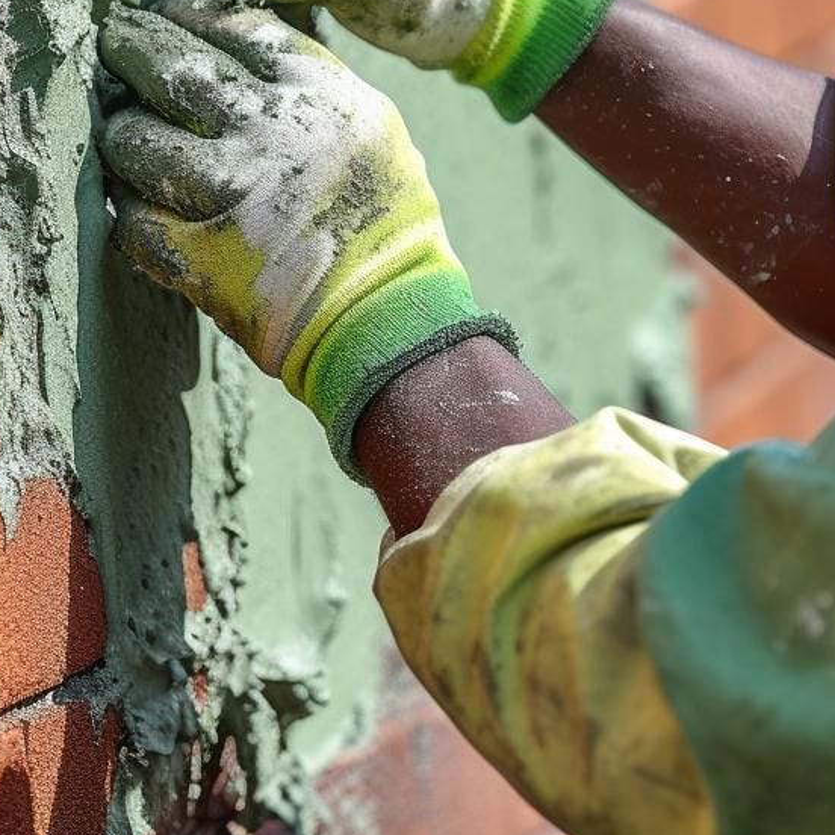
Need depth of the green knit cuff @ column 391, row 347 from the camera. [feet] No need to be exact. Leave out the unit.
5

